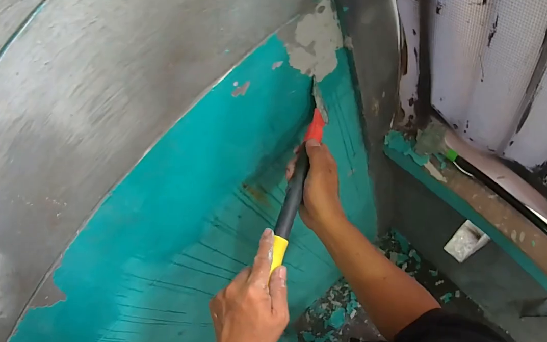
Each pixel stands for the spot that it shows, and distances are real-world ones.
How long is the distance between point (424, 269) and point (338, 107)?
1129 millimetres

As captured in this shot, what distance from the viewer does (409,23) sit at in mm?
436

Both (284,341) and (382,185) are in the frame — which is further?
(284,341)

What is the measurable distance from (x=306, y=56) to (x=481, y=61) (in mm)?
255

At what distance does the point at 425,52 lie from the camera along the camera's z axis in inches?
18.02

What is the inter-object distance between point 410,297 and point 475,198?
12.85 inches

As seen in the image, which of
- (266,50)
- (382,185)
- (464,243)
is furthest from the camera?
(464,243)

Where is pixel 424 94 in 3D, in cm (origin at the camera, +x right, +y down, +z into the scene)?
(29.5, -15.3, 55.4)

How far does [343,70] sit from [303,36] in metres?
0.129

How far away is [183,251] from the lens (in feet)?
1.667

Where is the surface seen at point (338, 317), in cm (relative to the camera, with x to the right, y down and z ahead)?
(29.8, 69.8, 135.5)

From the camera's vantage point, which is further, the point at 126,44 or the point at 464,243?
the point at 464,243

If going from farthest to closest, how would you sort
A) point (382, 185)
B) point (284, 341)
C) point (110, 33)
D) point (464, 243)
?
1. point (284, 341)
2. point (464, 243)
3. point (382, 185)
4. point (110, 33)

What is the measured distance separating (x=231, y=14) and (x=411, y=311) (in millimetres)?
432

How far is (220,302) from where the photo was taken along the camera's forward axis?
0.330 metres

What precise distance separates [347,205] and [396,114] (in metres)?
0.312

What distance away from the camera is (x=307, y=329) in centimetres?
137.3

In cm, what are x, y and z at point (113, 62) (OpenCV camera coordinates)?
(-15.1, -10.0, 25.3)

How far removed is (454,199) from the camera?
603 mm

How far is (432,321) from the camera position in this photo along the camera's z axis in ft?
1.028

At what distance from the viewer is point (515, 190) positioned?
0.483 meters

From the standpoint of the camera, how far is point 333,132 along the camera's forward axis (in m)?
0.590
